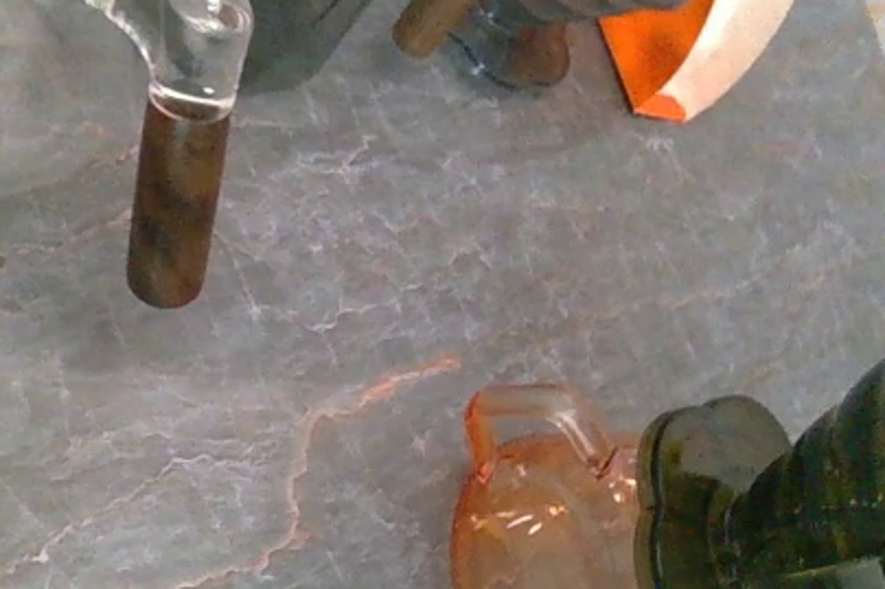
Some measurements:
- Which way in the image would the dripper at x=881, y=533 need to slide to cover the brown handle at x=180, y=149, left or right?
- left
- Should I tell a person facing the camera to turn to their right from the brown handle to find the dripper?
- no
